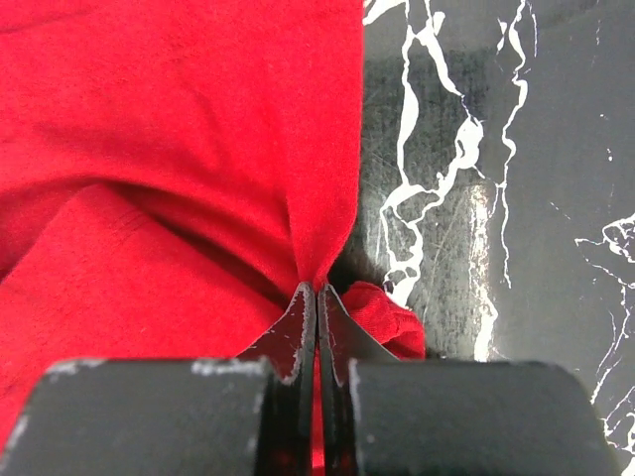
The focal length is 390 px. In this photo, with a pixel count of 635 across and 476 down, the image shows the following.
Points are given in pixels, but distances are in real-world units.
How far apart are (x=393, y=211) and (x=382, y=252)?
1.9 centimetres

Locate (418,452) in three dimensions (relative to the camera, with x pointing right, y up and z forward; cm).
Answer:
(0.7, -1.6, 2.9)

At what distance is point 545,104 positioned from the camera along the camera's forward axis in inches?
6.33

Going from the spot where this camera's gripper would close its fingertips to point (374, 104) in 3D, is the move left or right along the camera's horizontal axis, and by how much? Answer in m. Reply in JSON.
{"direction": "right", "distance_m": 0.023}

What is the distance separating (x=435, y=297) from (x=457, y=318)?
0.054ft

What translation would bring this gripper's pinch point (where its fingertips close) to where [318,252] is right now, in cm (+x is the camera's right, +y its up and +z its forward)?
(0.1, 1.5, 0.9)

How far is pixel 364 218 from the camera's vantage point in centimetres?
16.9

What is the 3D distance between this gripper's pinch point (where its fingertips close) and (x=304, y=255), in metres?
0.017

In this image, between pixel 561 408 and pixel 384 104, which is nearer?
pixel 561 408

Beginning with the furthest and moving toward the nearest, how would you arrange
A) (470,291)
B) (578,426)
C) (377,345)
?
(470,291) > (377,345) > (578,426)

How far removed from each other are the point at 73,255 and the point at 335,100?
0.388 feet

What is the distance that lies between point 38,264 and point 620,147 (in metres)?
0.246

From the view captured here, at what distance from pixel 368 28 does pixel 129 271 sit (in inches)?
5.24

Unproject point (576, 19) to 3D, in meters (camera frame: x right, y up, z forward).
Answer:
(0.102, 0.089, 0.153)

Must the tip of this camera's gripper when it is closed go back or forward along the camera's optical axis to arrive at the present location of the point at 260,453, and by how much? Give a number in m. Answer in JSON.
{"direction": "back", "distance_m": 0.114}

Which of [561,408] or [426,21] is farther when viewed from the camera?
[426,21]

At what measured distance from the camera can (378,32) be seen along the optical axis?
0.151m

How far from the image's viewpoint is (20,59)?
14.3cm

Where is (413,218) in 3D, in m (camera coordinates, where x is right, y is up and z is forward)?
(0.040, 0.010, 0.170)

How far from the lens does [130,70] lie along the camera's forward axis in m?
0.147

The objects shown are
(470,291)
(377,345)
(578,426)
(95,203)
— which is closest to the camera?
(578,426)

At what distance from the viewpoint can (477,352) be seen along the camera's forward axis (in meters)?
0.189

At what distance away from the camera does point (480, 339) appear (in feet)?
0.614

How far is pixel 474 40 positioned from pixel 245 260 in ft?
0.420

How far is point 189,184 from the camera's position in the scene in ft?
0.504

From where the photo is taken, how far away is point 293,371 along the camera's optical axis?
0.229 feet

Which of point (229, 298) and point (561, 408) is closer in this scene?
point (561, 408)
